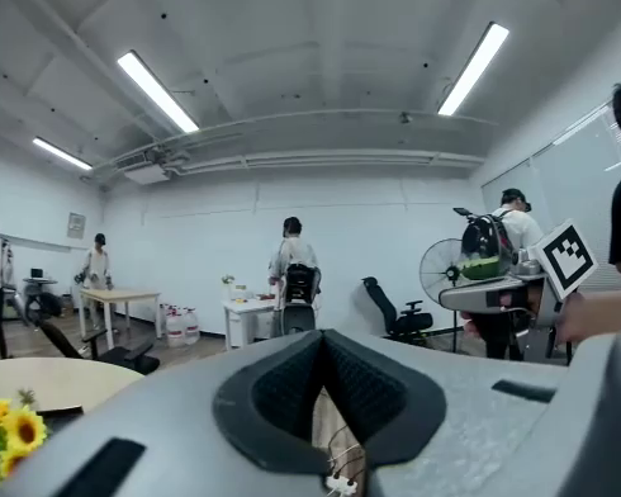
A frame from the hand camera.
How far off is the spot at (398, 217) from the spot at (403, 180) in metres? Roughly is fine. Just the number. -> 0.7
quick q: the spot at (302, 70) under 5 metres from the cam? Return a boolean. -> true
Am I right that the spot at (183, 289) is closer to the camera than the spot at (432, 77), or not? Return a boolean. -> false
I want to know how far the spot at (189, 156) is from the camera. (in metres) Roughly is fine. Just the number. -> 2.8
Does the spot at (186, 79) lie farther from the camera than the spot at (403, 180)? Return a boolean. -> false
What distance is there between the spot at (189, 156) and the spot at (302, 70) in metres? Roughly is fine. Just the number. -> 2.3
